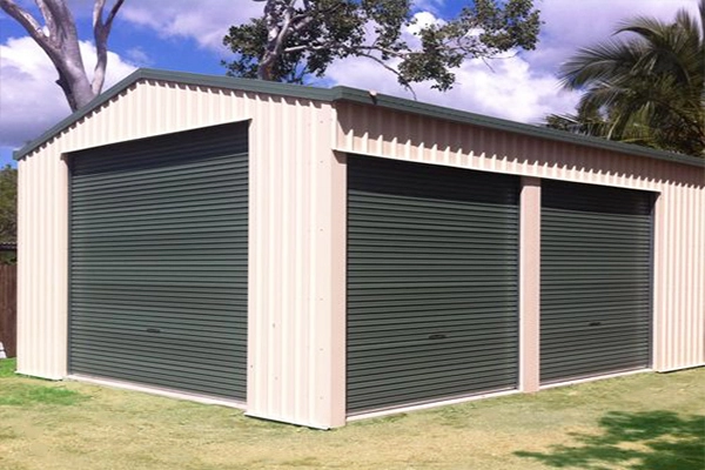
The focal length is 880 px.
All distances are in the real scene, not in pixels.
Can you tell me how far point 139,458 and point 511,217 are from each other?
5.96 meters

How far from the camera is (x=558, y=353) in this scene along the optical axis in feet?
40.2

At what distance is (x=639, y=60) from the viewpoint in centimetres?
1908

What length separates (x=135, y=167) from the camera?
11.6 m

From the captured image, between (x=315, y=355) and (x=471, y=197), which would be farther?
(x=471, y=197)

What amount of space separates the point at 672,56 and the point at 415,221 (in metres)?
10.9

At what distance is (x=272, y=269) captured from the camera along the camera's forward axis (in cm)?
936

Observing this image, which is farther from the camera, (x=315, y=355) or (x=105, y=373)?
(x=105, y=373)

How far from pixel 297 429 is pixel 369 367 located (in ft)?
3.72

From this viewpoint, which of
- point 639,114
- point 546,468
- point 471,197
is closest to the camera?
point 546,468

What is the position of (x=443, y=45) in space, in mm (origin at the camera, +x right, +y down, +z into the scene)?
(2762, -5757, 26719)

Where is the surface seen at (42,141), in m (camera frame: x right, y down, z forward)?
(-4.50, -1.36, 12.80)

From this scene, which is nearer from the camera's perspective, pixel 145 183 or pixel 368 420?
pixel 368 420

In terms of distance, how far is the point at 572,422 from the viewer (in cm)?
946

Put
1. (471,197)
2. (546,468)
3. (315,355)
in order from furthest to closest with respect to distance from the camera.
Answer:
(471,197) > (315,355) > (546,468)

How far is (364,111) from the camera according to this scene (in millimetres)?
9273

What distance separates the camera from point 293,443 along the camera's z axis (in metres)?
8.25

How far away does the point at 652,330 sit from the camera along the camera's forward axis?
13.9 metres

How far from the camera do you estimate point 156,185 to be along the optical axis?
37.0 feet

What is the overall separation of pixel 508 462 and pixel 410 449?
0.95 meters

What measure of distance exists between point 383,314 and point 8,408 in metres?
4.48

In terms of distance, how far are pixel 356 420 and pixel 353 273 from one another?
1546mm

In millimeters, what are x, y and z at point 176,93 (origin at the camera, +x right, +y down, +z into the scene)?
(-2133, -1719, 10695)
